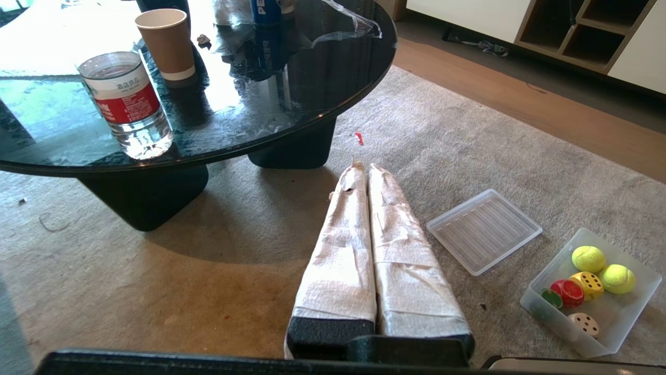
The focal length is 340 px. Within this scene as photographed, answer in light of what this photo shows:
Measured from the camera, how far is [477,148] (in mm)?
1146

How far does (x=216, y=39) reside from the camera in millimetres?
704

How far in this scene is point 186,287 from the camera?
786mm

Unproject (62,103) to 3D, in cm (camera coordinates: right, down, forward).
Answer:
(-42.8, -14.3, 52.8)

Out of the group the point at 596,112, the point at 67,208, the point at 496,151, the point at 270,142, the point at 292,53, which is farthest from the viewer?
the point at 596,112

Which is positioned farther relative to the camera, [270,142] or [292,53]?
[292,53]

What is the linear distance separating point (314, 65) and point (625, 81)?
1.324 m

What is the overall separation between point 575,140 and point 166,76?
4.298 feet

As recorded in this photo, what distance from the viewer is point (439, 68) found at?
5.022 ft

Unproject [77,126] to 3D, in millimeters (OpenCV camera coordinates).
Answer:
(-373, -98, 489)

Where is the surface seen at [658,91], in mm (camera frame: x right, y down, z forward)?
(1187, -374, 1213)

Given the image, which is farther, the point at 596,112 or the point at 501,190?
the point at 596,112

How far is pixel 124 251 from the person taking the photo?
2.786ft

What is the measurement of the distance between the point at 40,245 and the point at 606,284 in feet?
4.564

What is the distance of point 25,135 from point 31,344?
0.492m

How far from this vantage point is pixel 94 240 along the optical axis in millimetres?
872

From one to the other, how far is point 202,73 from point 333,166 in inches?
21.24

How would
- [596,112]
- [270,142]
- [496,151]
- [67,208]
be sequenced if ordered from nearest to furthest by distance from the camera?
[270,142], [67,208], [496,151], [596,112]

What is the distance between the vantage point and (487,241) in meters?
0.882

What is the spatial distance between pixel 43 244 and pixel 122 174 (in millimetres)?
646

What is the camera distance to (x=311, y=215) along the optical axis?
935mm

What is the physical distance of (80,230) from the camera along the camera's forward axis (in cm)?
89.2
